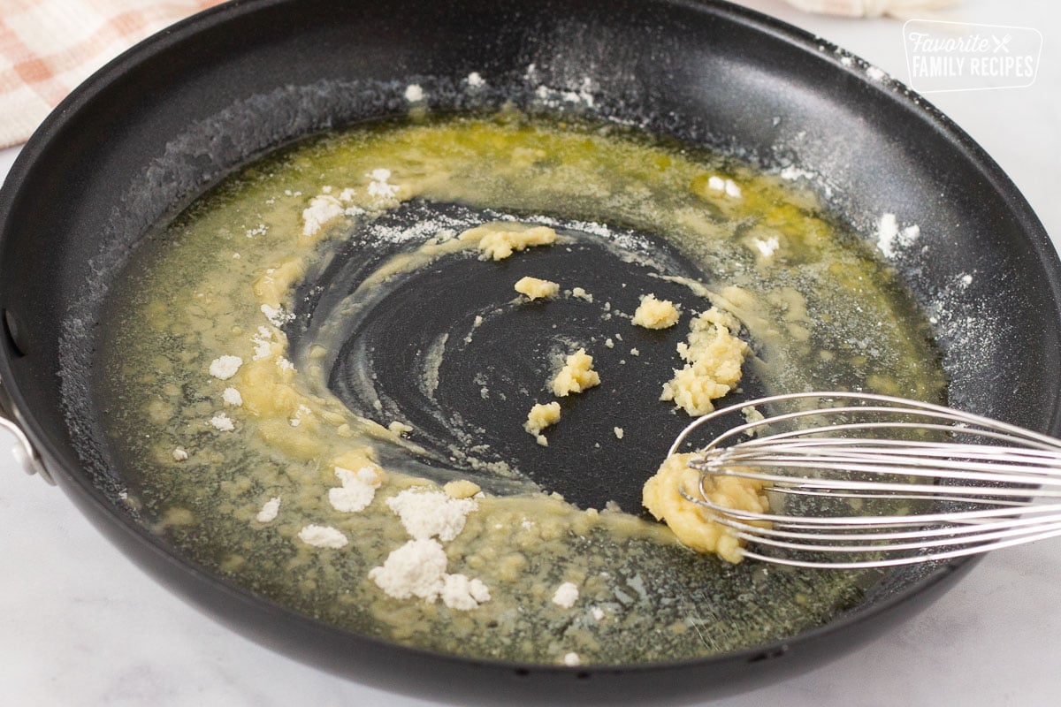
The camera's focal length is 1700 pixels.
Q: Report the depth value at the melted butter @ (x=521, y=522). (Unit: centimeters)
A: The depth is 42.8 centimeters.
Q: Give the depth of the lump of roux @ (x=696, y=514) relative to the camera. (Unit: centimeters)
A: 42.1 centimeters, roughly.
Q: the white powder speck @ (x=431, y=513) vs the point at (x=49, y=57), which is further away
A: The point at (x=49, y=57) is the more distant one.
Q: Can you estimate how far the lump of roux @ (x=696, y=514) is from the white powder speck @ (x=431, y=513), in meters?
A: Around 0.066 meters.
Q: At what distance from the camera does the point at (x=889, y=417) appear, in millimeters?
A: About 466 millimeters.
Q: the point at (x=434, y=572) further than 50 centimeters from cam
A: Nope.
